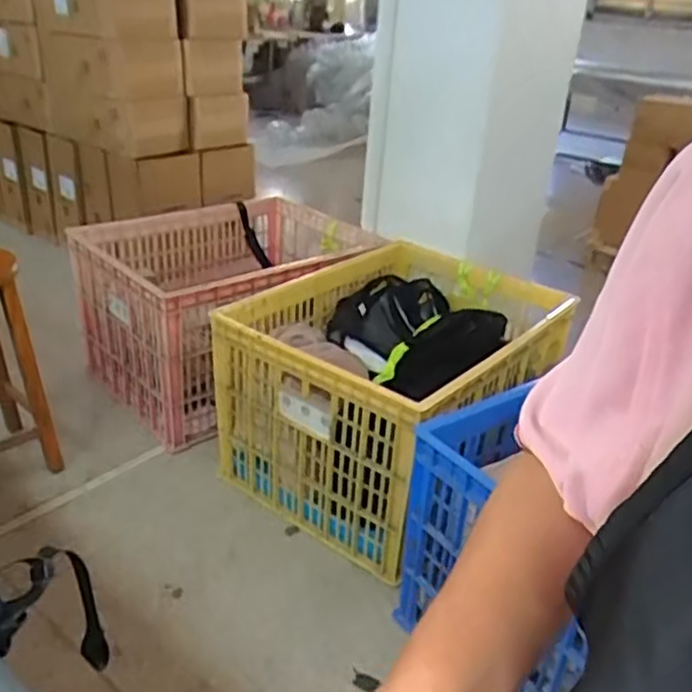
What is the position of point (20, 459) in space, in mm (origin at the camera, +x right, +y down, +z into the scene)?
(-951, 331, 2033)

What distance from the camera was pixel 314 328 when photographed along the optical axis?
1.937 m

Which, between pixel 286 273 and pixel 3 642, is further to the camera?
pixel 286 273

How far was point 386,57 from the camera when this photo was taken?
2019mm

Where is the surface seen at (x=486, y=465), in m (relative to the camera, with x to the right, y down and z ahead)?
(0.300, 0.255, 1.483)

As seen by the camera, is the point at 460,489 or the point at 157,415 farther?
the point at 157,415

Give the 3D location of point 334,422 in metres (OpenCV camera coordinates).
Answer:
(-0.027, 0.178, 1.613)

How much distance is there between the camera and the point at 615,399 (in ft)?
0.900

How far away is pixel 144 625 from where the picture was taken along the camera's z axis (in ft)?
5.072

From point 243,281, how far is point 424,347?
54.2 cm

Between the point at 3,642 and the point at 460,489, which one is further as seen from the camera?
the point at 460,489

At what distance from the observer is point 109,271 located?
245.1cm

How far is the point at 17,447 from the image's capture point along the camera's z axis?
2.030 metres

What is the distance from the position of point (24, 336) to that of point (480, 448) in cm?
122.3

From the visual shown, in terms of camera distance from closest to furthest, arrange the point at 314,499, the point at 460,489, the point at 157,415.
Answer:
the point at 460,489
the point at 314,499
the point at 157,415

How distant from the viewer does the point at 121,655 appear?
1.482 metres

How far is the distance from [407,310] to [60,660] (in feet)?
4.379

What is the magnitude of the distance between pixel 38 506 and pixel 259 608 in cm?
76.1

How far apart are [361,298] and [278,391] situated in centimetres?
52.7

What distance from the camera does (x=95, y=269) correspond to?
97.68 inches

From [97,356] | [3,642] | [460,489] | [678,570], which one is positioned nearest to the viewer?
[678,570]

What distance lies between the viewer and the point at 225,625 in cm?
157.5

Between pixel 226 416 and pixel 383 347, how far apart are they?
508mm
